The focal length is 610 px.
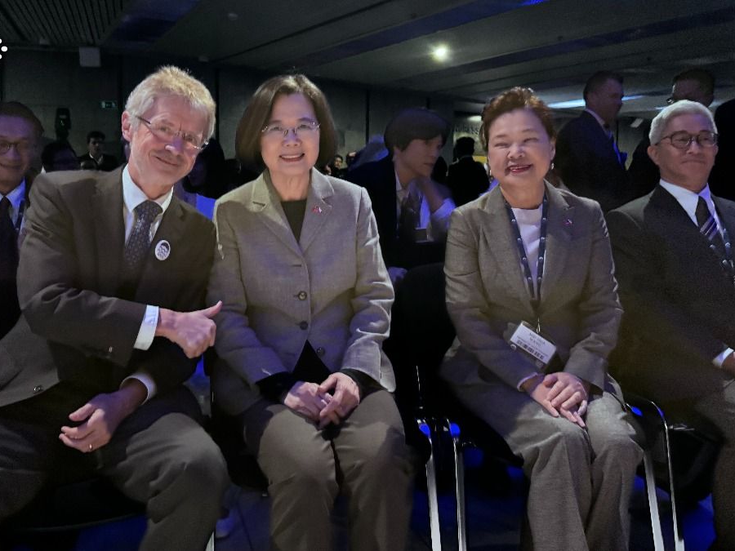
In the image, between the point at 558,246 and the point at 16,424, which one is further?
the point at 558,246

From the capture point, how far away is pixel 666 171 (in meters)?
2.36

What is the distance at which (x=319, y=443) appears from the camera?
1638 mm

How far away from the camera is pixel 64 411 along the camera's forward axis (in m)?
1.63

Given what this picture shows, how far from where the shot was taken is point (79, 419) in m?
1.53

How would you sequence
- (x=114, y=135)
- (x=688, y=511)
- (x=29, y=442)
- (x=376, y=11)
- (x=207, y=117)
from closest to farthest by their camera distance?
(x=29, y=442) < (x=207, y=117) < (x=688, y=511) < (x=376, y=11) < (x=114, y=135)

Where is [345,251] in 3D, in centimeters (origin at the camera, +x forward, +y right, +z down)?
(195, -7, -8)

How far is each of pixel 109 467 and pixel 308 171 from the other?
108 cm

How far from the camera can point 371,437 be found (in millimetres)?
1674

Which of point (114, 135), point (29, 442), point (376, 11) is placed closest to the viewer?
point (29, 442)

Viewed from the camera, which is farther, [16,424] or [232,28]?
[232,28]

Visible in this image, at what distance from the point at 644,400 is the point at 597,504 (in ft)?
1.57

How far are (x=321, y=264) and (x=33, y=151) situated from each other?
1516 millimetres

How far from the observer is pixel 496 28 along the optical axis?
813cm

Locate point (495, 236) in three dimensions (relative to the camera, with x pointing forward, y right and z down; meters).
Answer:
(2.06, 0.42, -0.13)

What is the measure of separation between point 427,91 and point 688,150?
34.2 ft

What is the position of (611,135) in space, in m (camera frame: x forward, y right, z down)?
(3.48, 1.35, -0.78)

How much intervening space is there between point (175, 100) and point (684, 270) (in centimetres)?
183

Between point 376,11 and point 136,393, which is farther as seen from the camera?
point 376,11

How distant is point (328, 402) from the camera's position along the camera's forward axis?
5.70 ft

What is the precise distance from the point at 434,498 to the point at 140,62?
938 cm

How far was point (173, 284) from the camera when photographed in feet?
5.86

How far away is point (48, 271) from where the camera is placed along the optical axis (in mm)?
1604
